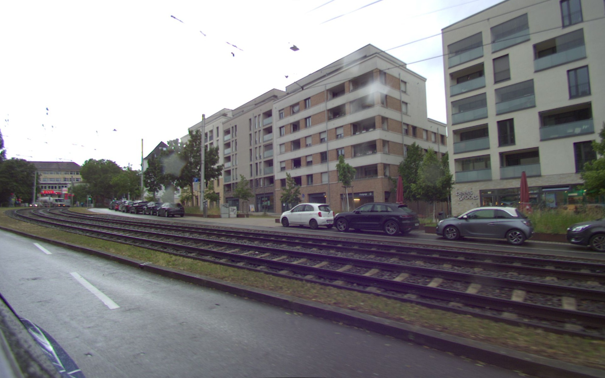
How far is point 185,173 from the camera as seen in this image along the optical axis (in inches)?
1311

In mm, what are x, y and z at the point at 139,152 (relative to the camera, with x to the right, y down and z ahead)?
(-27207, -5957, 54097)

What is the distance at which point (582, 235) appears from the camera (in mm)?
10998

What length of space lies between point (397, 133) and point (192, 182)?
26.2 m

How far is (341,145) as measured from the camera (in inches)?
1676

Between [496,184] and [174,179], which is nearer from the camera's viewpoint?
[496,184]

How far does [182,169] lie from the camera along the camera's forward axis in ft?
121

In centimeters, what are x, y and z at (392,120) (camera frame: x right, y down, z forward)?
(1216, -841, 4022)

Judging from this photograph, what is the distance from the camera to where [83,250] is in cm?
883

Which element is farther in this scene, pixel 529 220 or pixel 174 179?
pixel 174 179

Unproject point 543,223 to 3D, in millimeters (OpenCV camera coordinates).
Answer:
(11084, 1544, 14206)

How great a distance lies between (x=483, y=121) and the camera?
2936 cm

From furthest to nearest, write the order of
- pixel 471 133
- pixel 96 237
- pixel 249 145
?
pixel 249 145
pixel 471 133
pixel 96 237

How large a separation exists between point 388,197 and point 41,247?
42.7 meters

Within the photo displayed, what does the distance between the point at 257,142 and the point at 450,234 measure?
47570mm

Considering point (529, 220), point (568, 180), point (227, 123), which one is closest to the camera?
point (529, 220)

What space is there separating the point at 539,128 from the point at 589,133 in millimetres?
3176

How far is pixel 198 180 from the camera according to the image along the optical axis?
33.5 m

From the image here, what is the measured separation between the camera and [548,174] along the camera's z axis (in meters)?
25.6

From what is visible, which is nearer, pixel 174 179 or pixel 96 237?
pixel 96 237

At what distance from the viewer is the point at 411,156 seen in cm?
3665

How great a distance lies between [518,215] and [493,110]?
67.2 ft

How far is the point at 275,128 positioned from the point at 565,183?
1547 inches
